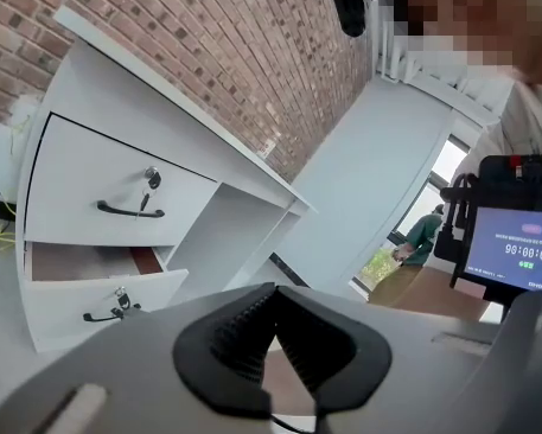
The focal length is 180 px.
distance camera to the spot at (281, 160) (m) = 1.604
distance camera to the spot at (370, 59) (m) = 1.433
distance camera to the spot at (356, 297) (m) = 1.698
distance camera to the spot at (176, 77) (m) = 0.576
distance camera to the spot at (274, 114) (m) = 1.136
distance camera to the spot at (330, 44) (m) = 0.959
